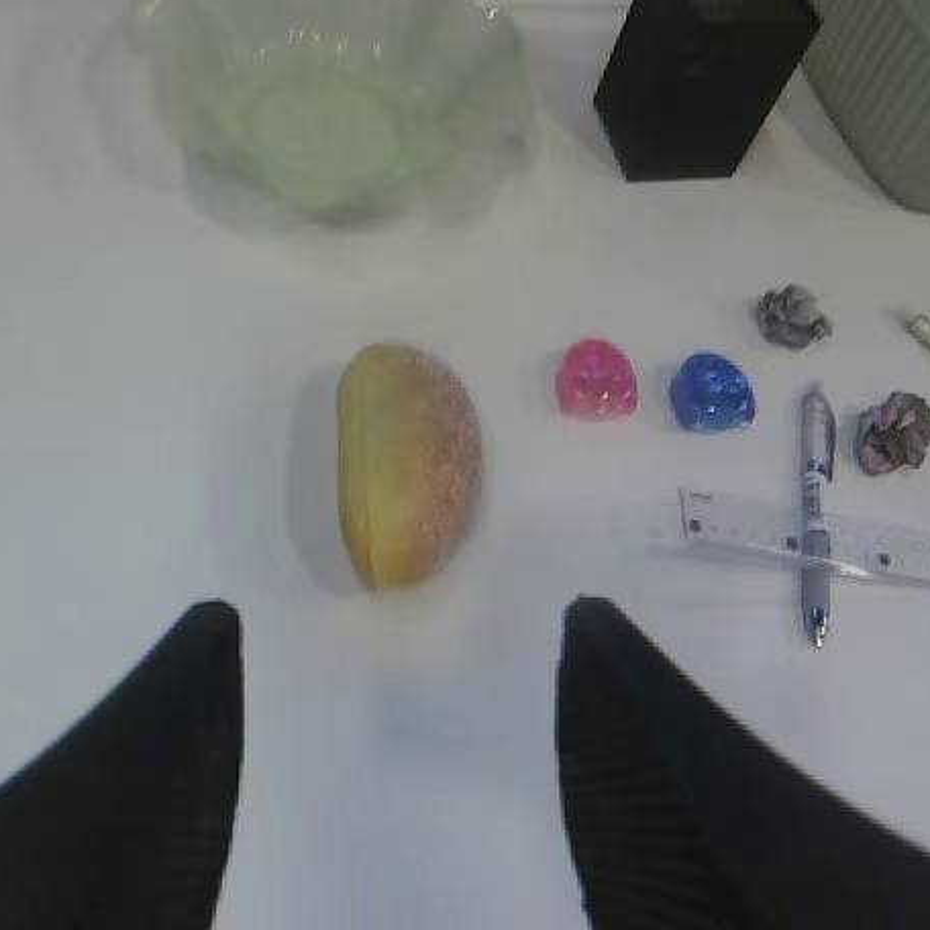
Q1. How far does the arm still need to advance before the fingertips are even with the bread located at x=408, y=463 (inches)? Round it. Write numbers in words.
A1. ten inches

